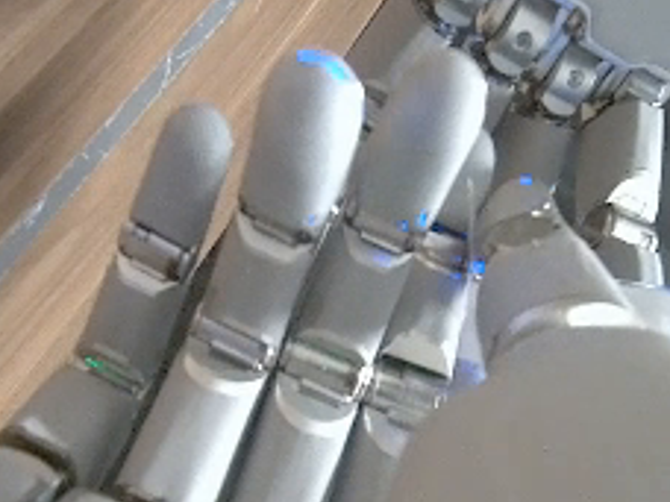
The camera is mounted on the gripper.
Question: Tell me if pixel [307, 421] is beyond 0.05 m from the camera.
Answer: Yep.

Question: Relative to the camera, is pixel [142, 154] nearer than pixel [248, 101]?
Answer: Yep.

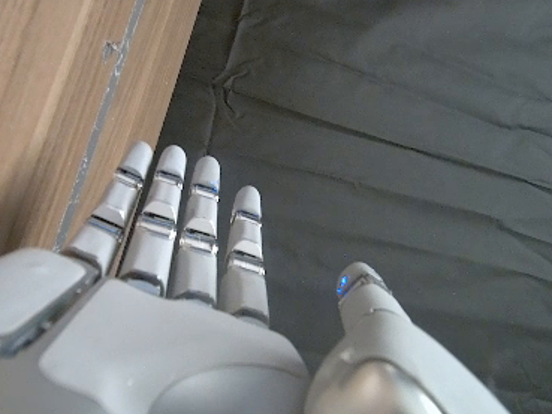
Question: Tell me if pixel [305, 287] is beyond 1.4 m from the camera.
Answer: Nope.

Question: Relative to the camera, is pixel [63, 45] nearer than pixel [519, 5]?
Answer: Yep.

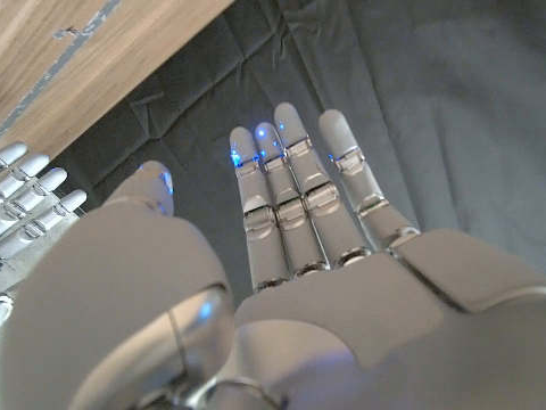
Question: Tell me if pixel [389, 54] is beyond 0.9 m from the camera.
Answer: Nope.

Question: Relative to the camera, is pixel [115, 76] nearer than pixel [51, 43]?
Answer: Nope.

